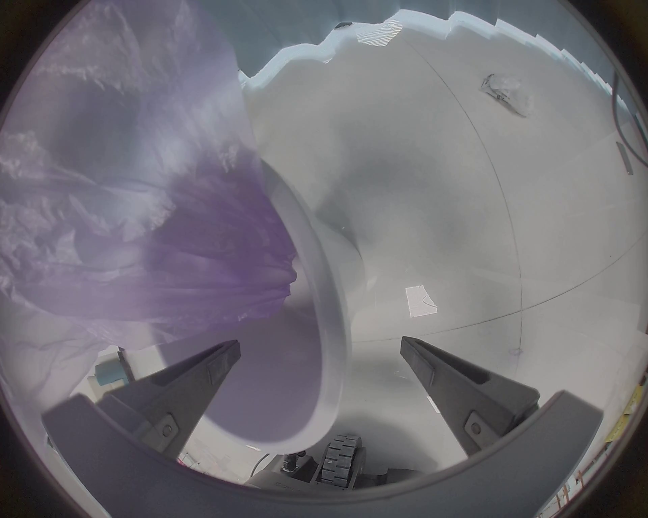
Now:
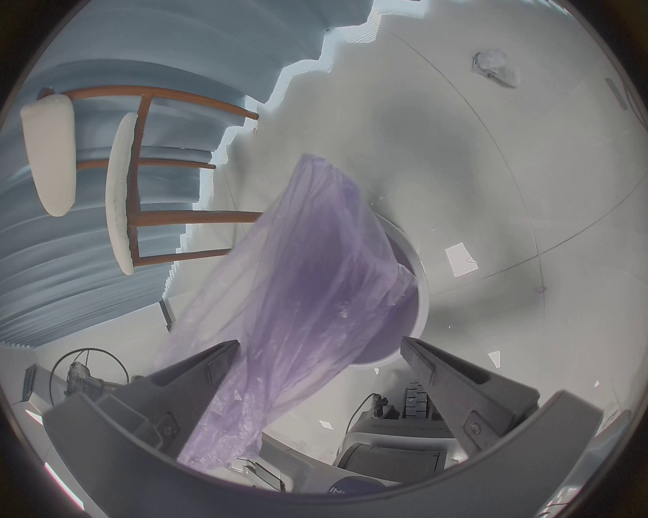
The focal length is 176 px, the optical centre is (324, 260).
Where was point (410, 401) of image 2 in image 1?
[329, 463]
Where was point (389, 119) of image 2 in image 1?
[373, 119]
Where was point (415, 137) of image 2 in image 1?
[398, 143]
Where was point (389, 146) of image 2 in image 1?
[364, 147]
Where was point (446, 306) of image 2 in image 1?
[394, 359]
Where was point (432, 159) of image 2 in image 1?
[413, 172]
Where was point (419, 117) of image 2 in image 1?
[408, 123]
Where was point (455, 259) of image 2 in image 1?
[416, 302]
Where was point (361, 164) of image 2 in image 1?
[326, 161]
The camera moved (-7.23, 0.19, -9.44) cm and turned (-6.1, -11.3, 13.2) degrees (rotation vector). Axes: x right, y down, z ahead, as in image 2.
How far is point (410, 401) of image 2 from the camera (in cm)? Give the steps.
In image 1: (329, 463)
Lens distortion: too large to triangulate
Depth by eye ≈ 32.5 cm
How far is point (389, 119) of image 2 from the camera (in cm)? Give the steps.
In image 1: (373, 119)
Lens distortion: too large to triangulate
Depth by eye ≈ 32.5 cm
